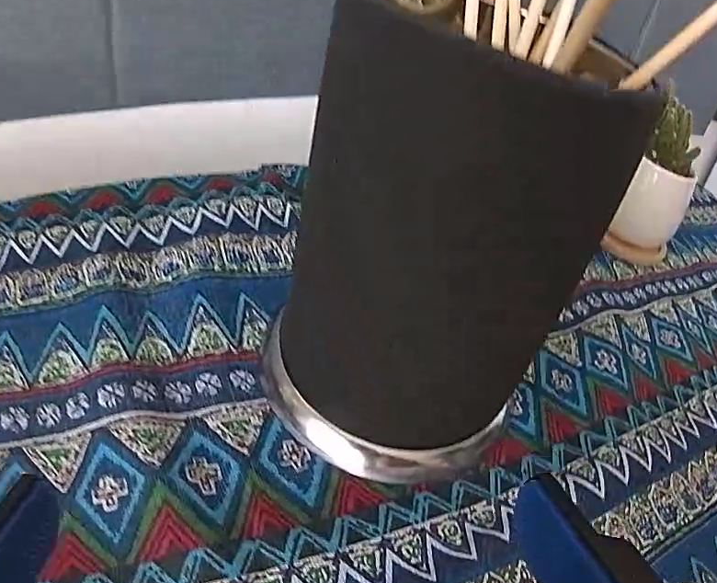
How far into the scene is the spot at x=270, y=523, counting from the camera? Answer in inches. That's 7.5 in.
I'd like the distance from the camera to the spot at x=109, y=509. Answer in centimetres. About 17.7 cm from the camera.
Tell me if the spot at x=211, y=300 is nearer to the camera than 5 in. No.
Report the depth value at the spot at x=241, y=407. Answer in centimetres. 22.6 cm or so.
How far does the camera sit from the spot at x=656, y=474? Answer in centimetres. I'd estimate 24.4 cm.
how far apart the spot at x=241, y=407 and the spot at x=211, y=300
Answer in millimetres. The distance is about 62 mm.
